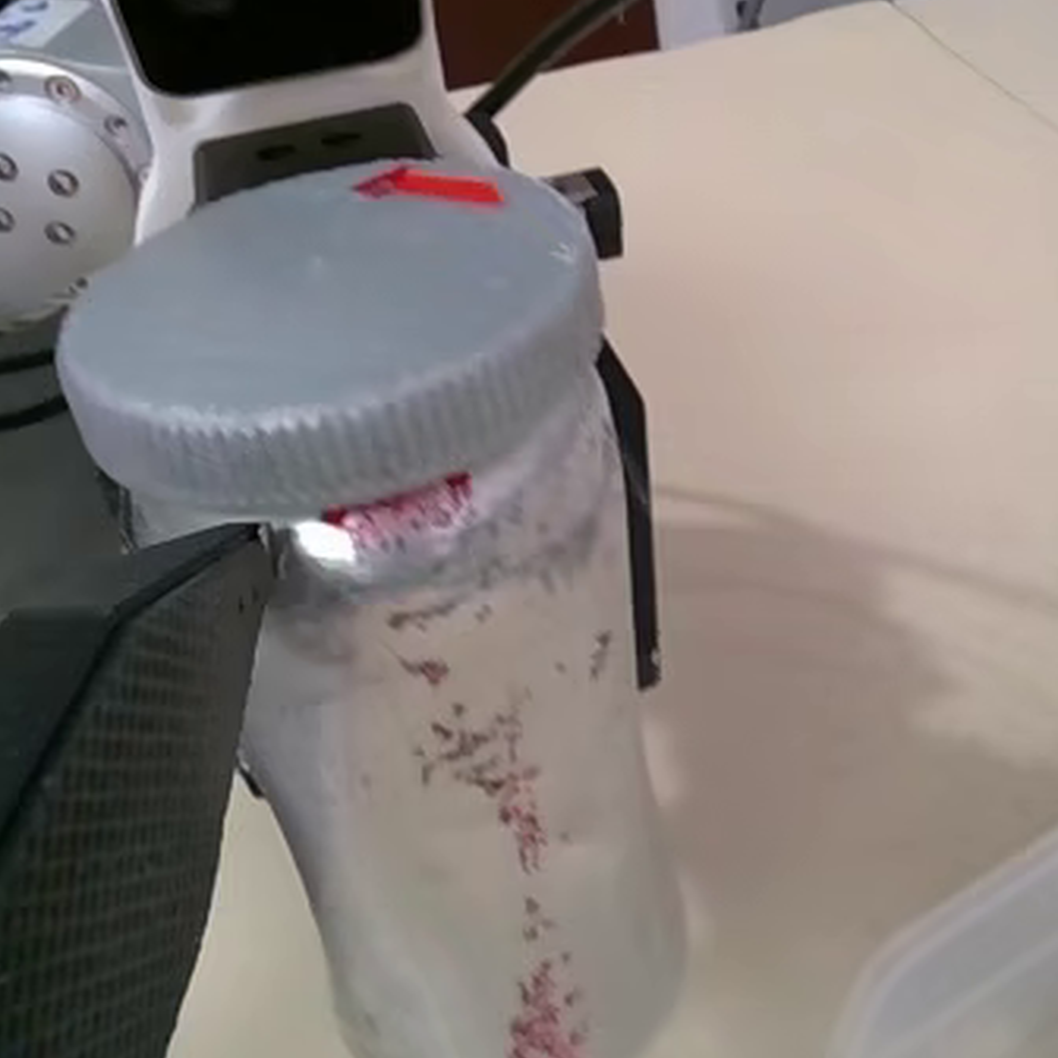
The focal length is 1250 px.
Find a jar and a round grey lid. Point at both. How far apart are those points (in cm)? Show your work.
Jar: at (445, 750), depth ≈ 11.8 cm
Round grey lid: at (354, 335), depth ≈ 10.6 cm
Gap in the image plane ≈ 3.9 cm
Depth gap = 11.8 - 10.6 = 1.2 cm
Total distance = √(gap in the image plane² + depth gap²) = √(3.9² + 1.2²) = 4.1 cm
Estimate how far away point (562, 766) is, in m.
0.125
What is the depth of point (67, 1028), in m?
0.063
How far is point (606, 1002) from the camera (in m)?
0.146
